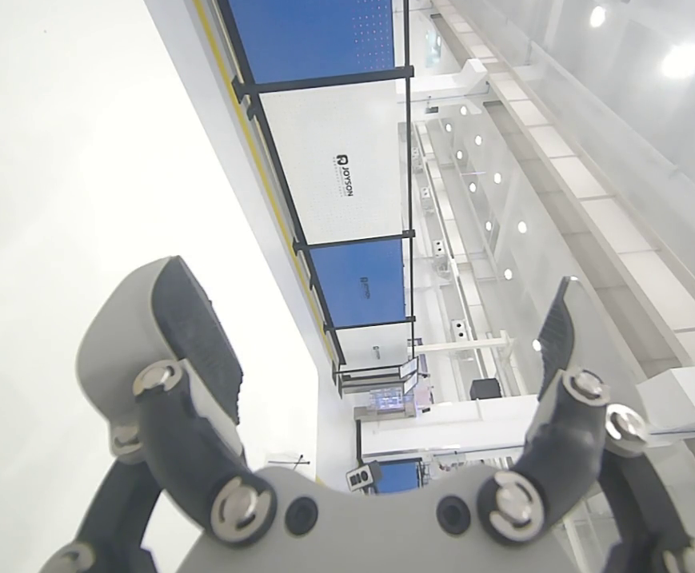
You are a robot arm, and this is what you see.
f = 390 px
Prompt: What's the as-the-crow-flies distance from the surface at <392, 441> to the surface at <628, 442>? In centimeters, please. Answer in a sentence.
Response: The estimated distance from the surface at <628, 442> to the surface at <392, 441> is 431.0 centimeters.

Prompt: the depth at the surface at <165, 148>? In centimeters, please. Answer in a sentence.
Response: The estimated depth of the surface at <165, 148> from the camera is 38.0 centimeters.

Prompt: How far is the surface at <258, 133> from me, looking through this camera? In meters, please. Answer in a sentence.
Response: Looking through the camera, the surface at <258, 133> is about 2.290 meters away.

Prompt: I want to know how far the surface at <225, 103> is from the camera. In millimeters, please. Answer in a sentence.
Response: Along the camera's viewing axis, the surface at <225, 103> is 2034 millimeters out.

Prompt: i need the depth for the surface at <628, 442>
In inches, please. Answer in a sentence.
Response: Relative to the camera, the surface at <628, 442> sits at a depth of 2.9 inches.

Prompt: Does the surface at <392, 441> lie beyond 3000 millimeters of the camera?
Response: Yep

